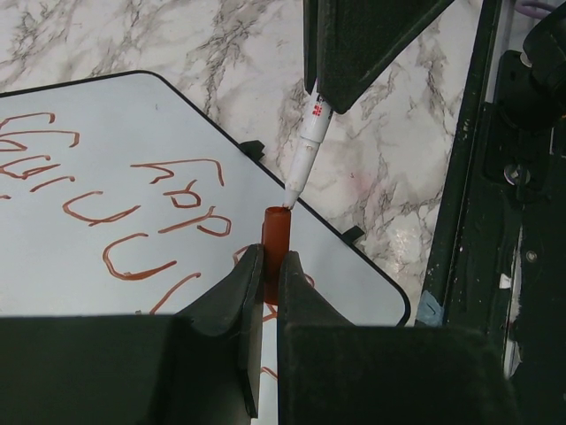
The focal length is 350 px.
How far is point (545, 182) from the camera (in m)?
0.403
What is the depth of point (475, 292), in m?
0.368
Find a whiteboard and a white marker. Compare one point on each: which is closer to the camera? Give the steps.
Whiteboard: at (133, 204), depth ~ 30.0 cm
White marker: at (317, 117), depth ~ 12.8 cm
Depths: 12.8 < 30.0
Answer: white marker
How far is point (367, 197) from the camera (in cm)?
40.3
